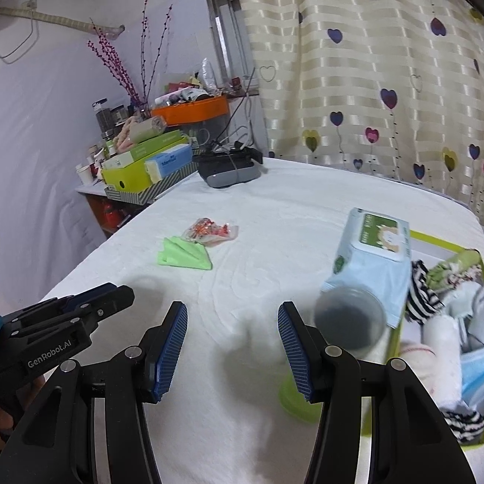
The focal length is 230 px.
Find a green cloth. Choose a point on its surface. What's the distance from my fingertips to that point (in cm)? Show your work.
Where the fingertips would meet: at (232, 312), depth ≈ 12.9 cm
Green cloth: at (179, 252), depth ≈ 33.1 cm
Ahead = object depth - fingertip depth = 33.1 - 12.9 = 20.2 cm
Right of the fingertips ≈ -7.6 cm
Down from the fingertips ≈ -3.2 cm
Straight-line distance = √(ahead² + right² + down²) = √(20.2² + (-7.6)² + (-3.2)²) = 21.8 cm
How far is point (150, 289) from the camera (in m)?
0.31
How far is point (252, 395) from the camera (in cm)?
18.3
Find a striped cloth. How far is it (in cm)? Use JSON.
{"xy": [423, 303], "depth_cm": 16.6}
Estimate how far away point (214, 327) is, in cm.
25.1
